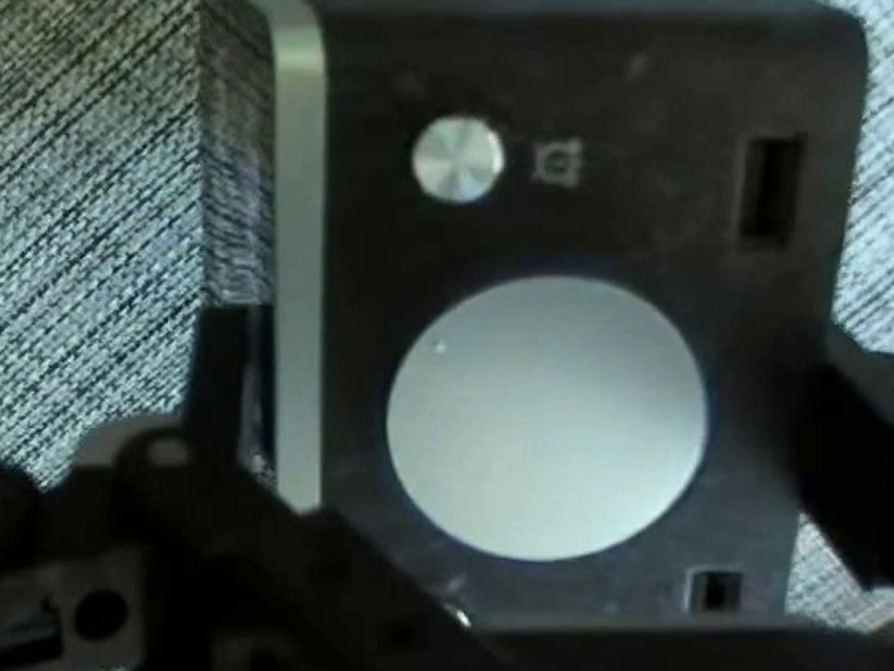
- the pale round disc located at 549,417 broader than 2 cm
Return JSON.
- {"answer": true}
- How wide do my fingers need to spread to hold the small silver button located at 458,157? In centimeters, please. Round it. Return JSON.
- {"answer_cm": 1}
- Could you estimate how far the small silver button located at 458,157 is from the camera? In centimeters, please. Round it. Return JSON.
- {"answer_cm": 14}
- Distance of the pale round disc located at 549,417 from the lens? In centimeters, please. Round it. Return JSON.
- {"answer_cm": 14}
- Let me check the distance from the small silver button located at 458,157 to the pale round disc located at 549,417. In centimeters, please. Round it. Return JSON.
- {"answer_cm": 4}
